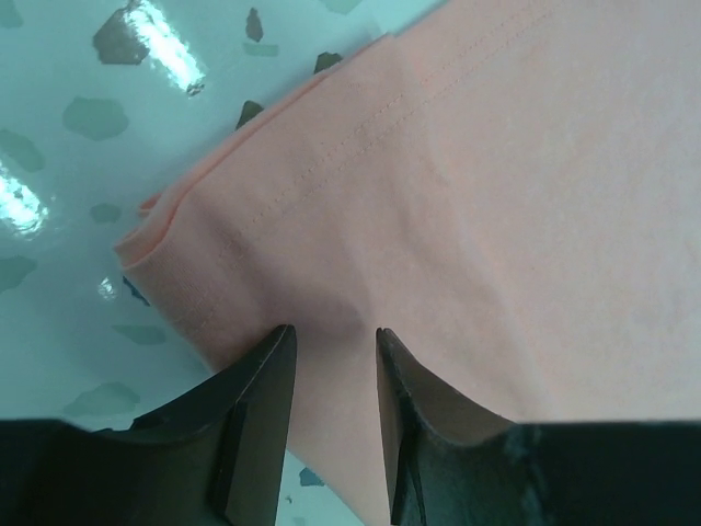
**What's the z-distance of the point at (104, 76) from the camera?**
0.113 m.

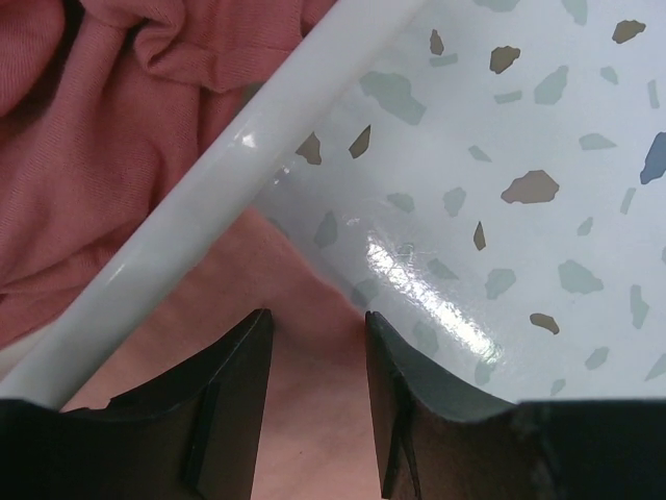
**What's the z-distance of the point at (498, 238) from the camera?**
0.155 m.

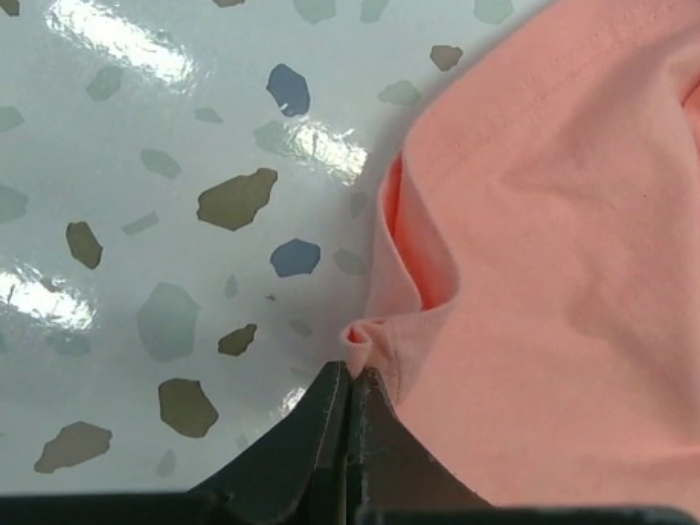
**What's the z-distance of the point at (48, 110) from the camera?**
0.169 m.

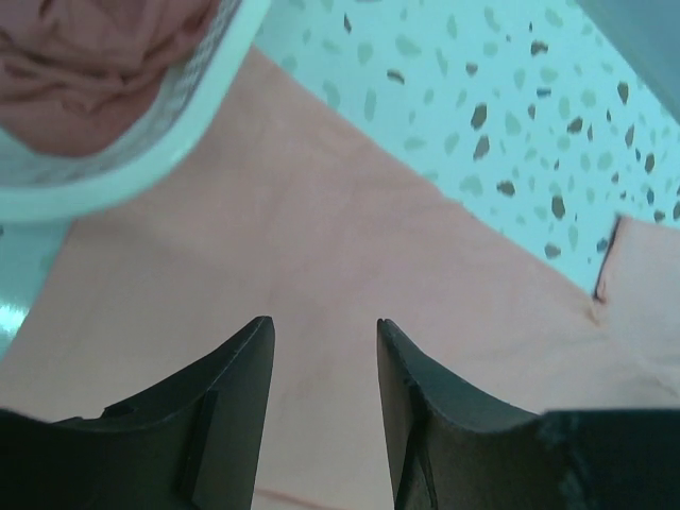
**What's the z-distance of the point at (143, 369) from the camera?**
0.233 m.

